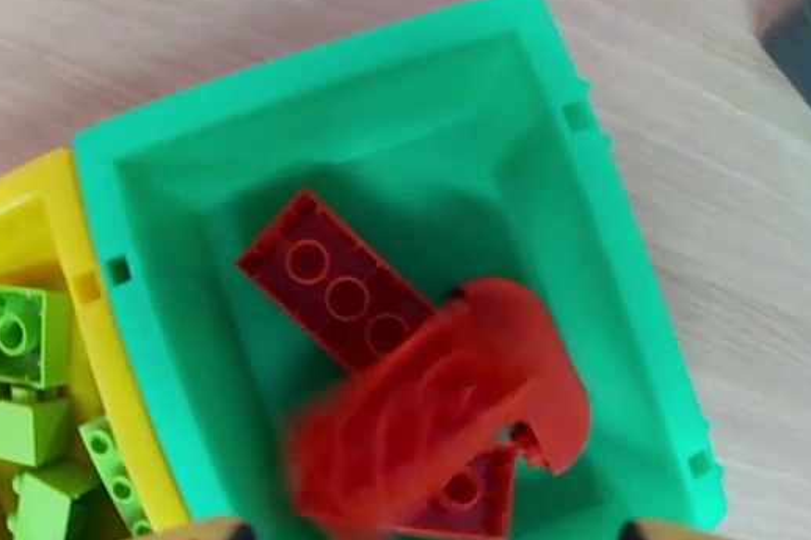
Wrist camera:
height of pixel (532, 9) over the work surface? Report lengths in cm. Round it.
8 cm
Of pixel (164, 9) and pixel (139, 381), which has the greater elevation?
Pixel (139, 381)
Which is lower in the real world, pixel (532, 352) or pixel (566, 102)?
Pixel (532, 352)
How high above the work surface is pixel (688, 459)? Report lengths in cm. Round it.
8 cm
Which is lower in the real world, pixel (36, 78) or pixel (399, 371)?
Pixel (36, 78)
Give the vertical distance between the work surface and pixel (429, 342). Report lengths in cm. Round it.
5 cm
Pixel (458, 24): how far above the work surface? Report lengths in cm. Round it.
8 cm
